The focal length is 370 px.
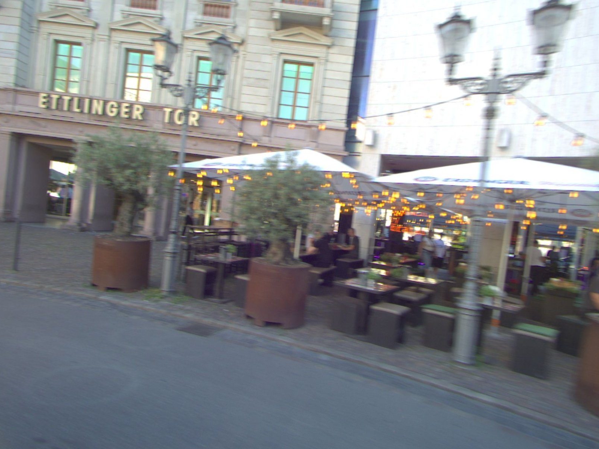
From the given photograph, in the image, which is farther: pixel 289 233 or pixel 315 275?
pixel 315 275

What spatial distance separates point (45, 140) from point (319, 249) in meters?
12.6

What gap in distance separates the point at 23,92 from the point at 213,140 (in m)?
7.49

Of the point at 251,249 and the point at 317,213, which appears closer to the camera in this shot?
the point at 317,213

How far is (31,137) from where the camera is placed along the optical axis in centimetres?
1457

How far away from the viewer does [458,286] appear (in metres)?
8.85

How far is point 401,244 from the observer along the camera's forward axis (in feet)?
62.9

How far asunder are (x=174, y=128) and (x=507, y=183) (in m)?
12.1

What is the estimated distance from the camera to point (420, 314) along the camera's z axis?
6.35 metres

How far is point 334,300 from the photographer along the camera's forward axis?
7631 mm

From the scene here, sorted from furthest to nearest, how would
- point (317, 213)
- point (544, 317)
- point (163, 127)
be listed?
point (163, 127) → point (544, 317) → point (317, 213)

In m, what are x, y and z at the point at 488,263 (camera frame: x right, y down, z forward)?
(6.09, 1.21, 11.73)

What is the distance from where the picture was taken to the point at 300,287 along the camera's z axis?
5465mm

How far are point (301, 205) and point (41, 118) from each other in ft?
45.4

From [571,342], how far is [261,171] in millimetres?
5319

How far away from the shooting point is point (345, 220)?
19781mm

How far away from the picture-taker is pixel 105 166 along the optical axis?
6199 mm

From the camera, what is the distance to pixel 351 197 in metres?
9.23

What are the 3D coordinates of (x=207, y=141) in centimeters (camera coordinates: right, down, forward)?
(-339, -296, 1389)

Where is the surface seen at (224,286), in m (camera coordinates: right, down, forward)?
(-1.54, 1.23, 7.62)

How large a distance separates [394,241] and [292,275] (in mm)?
14854

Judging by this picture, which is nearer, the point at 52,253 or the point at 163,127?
the point at 52,253

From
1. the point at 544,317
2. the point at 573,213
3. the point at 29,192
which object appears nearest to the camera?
the point at 573,213
